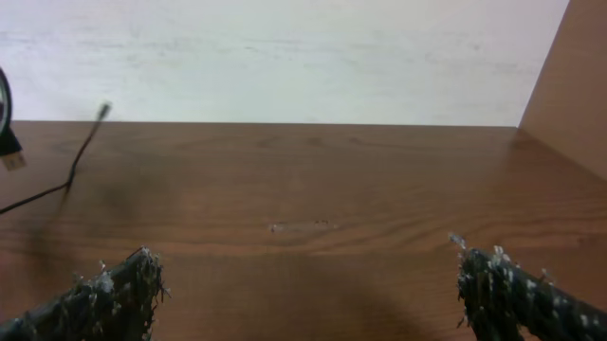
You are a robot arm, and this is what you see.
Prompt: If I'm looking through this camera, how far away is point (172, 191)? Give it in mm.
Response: Roughly 408 mm.

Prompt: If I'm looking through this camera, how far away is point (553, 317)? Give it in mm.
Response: Roughly 61 mm.

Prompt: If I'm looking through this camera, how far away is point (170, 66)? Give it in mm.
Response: Roughly 548 mm.

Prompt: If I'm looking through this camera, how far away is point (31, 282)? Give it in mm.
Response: Roughly 277 mm.

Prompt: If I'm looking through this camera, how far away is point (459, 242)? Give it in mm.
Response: Roughly 355 mm.

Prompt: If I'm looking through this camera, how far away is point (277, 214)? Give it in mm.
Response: Roughly 379 mm.

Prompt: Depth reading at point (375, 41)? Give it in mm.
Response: It's about 559 mm away.

